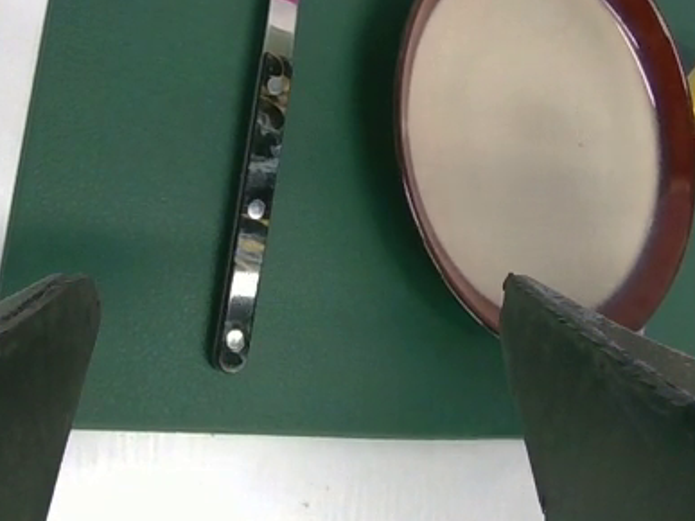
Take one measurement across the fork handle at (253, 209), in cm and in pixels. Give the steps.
Physical size ≈ 12.7 cm
Endpoints: (228, 372), (281, 30)
Size in the image = √((281 − 228)² + (372 − 30)²) = 346 px
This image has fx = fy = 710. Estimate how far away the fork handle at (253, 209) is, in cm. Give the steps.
Depth = focal length × physical size / size in the image = 710 × 12.7 / 346 = 26.1 cm
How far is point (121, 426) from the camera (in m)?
0.23
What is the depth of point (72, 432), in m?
0.23
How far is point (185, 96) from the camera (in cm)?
25.3
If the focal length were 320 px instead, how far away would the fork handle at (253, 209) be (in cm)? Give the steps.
Depth = focal length × physical size / size in the image = 320 × 12.7 / 346 = 11.7 cm
